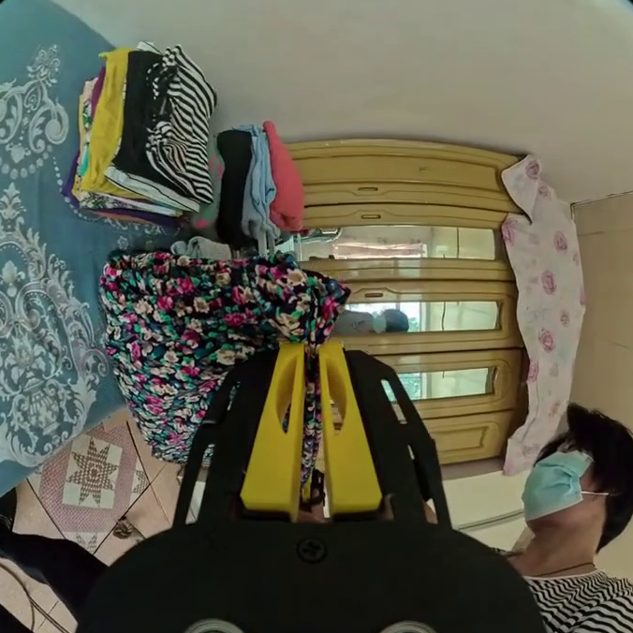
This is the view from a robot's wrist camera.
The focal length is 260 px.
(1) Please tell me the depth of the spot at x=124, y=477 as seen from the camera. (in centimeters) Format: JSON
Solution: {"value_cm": 108.3}
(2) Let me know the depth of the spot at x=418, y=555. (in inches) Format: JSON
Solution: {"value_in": 1.5}
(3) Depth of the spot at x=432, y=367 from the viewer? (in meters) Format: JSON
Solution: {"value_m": 1.494}
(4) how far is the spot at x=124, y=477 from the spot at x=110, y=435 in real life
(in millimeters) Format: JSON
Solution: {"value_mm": 274}
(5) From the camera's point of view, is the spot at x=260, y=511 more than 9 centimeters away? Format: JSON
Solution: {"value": false}
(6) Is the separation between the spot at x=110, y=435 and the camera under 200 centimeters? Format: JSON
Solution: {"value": true}
